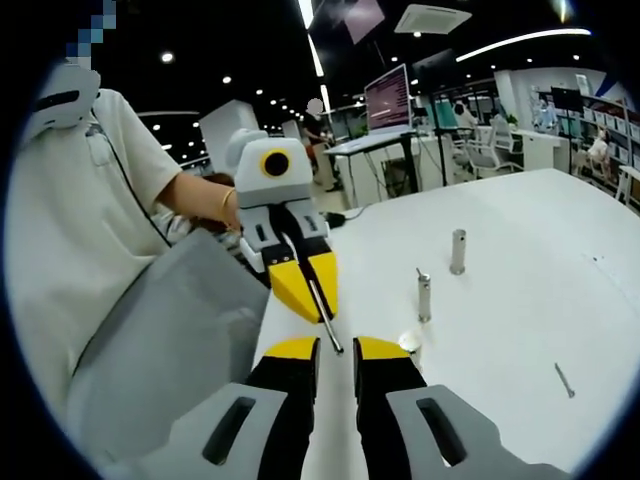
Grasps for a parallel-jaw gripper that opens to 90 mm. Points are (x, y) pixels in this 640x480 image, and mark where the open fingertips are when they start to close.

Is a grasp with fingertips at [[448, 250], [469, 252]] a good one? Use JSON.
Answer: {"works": true}

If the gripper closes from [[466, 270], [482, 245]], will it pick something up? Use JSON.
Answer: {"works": false, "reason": "slips"}

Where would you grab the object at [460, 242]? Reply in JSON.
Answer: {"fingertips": [[444, 250], [472, 252]]}

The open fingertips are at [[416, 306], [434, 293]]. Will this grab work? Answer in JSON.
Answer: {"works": true}

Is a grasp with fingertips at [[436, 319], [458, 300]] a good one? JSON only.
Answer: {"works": false, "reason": "misses"}

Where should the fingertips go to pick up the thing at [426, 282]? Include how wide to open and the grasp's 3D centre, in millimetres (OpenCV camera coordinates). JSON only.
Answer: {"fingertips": [[409, 304], [432, 287]], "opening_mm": 36, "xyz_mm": [101, 56, 214]}

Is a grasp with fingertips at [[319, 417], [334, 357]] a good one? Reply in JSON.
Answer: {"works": false, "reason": "finger_hits_object"}

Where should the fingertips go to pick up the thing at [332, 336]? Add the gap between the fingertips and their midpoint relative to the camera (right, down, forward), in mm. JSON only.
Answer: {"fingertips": [[322, 361], [359, 346]], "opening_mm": 27, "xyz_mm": [8, 73, 128]}

